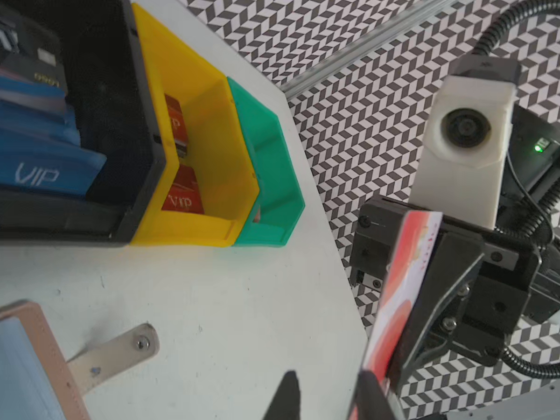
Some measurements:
Shift needed to aim at the yellow bin seen at (183, 75), excluding any forward motion? -> Left: 139 millimetres, then up: 49 millimetres
Which way should the end effector shift to line up with the green bin seen at (279, 204), left or right? -> Left
how far is the green bin seen at (279, 204) in front of gripper along the direction its pointing -> 353 millimetres
how far do I still have to push forward to be even with the yellow bin seen at (183, 75) -> 295 millimetres
